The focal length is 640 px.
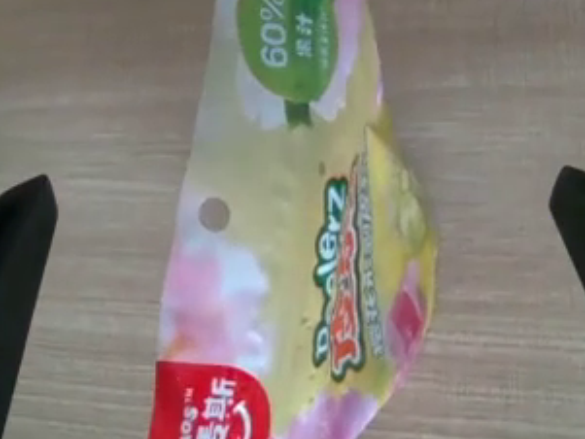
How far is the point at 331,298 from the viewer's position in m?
0.18

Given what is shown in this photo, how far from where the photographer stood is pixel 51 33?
390mm

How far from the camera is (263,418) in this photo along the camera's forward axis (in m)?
0.16

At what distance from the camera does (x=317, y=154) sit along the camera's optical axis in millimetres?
167

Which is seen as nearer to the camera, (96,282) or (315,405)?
(315,405)

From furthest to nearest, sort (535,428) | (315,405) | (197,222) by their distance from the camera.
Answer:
(535,428) → (315,405) → (197,222)

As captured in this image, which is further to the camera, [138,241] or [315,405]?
[138,241]

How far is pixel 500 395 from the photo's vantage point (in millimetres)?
318

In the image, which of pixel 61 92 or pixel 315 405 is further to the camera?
pixel 61 92

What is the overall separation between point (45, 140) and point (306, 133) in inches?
10.58

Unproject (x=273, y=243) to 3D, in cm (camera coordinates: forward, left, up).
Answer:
(15.6, 0.5, -0.6)

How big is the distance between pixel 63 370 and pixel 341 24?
27.5 centimetres

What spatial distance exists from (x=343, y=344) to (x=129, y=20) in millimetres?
270

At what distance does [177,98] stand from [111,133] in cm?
4.5

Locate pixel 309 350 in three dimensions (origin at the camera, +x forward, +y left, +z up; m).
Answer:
(0.172, -0.005, -0.035)

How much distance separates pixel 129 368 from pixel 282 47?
9.79 inches

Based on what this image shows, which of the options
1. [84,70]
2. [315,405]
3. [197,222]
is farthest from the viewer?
[84,70]

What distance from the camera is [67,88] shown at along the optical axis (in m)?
0.38

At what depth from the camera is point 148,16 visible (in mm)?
379

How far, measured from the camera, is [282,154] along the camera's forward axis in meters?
0.16

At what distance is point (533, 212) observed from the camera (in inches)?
12.88

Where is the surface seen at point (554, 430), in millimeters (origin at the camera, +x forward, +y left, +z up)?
(312, -126, -101)

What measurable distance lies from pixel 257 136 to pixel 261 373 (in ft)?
0.19
